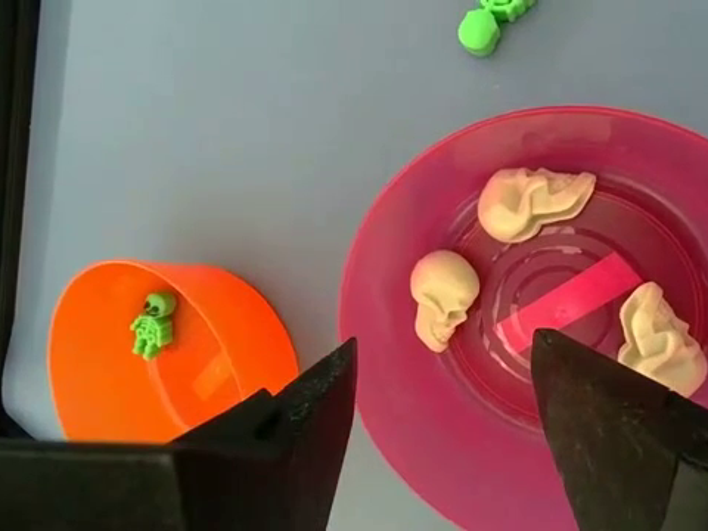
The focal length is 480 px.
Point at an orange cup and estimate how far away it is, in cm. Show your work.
Position in the image: (130, 398)
Endpoints: (49, 351), (294, 351)
Size in pixels = 294 − 49 = 245 px
Actual size ≈ 11.3 cm
Distance from the camera = focal length × actual size ÷ size in pixels = 480 × 11.3 ÷ 245 = 22.1 cm
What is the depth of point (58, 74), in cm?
24.8
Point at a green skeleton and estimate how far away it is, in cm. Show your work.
Position in the image: (151, 325)
Endpoints: (133, 323), (171, 327)
Size in pixels = √((171 − 133)² + (327 − 323)²) = 38 px
Actual size ≈ 1.8 cm
Distance from the camera = focal length × actual size ÷ size in pixels = 480 × 1.8 ÷ 38 = 22.7 cm
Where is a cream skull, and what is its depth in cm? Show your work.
Position in the image: (446, 282)
Endpoints: (419, 335), (458, 256)
Size in pixels = √((458 − 419)² + (335 − 256)²) = 88 px
Actual size ≈ 3.0 cm
Distance from the camera = focal length × actual size ÷ size in pixels = 480 × 3.0 ÷ 88 = 16.4 cm
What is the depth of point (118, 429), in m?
0.23
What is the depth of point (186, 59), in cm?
20.9
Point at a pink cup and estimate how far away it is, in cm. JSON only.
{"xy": [688, 226], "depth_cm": 13.5}
